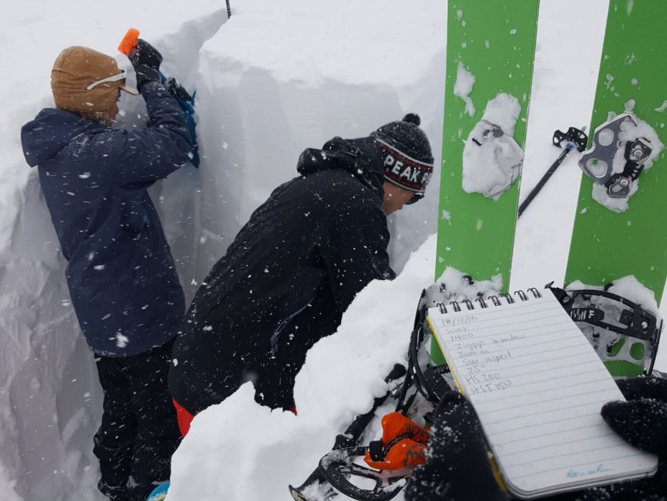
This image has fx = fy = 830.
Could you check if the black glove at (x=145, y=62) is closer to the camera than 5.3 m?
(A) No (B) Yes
(B)
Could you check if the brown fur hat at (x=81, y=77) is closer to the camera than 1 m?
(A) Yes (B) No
(B)
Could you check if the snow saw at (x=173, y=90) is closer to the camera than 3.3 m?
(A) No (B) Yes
(B)
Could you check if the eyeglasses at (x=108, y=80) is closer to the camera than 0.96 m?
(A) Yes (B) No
(B)
